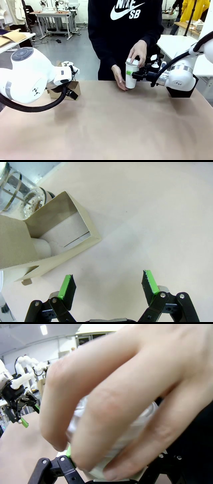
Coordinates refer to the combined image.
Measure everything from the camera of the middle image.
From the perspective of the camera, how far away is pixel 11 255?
0.356 ft

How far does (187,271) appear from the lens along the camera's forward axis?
0.215m

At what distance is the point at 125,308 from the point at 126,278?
67mm

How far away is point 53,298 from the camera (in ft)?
0.302

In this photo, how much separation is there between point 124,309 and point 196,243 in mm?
216

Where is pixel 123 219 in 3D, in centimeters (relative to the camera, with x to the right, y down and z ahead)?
(3.5, -4.9, 24.2)

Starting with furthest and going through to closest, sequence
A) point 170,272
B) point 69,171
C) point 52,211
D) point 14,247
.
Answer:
point 69,171 → point 170,272 → point 52,211 → point 14,247

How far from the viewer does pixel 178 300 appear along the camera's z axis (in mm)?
79

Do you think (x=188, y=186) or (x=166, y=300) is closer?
(x=166, y=300)

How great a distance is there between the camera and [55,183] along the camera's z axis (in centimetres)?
27.1

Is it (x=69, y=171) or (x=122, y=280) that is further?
(x=69, y=171)

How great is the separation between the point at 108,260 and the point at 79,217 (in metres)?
0.110

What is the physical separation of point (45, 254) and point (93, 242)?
10.4cm

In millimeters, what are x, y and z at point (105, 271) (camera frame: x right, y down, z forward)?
(-1, 56, 239)

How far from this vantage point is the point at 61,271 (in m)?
0.252

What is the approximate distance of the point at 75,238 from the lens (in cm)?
25.2

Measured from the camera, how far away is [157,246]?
229 mm

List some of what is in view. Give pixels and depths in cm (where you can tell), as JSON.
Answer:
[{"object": "brown carrier", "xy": [56, 229], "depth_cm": 25.9}, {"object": "clear glass jug", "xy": [16, 192]}]
